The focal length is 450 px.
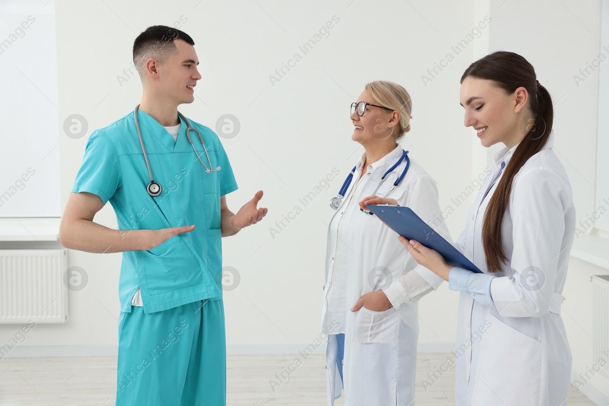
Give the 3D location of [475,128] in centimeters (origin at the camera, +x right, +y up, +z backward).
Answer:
(48, 21, -127)

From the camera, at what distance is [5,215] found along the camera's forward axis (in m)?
3.52

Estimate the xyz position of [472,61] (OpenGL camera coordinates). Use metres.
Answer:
(1.21, 1.02, -3.24)

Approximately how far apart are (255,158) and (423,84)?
4.43 feet

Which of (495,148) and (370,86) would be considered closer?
(370,86)

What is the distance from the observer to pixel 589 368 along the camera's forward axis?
2.62 m

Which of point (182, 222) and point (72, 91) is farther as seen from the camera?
point (72, 91)

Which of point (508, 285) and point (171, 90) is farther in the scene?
point (171, 90)

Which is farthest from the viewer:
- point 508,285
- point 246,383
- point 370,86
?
point 246,383

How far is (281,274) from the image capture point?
11.1 feet

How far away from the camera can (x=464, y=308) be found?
1.29 metres

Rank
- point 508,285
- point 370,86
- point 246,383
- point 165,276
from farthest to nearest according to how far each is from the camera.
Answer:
point 246,383
point 370,86
point 165,276
point 508,285

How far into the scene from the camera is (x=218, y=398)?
1.54 metres

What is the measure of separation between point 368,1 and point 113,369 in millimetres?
3189

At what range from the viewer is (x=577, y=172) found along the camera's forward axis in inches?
117

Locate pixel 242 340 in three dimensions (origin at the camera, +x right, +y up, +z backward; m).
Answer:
(-0.47, -1.05, -3.40)

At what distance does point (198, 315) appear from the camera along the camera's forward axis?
1507 millimetres

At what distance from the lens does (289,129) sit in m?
3.30

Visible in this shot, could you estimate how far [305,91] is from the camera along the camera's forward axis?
3275 millimetres

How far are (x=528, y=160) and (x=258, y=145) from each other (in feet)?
7.83

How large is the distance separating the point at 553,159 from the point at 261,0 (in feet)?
8.84

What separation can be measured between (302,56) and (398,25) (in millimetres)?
731

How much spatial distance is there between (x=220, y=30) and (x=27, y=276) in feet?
7.47
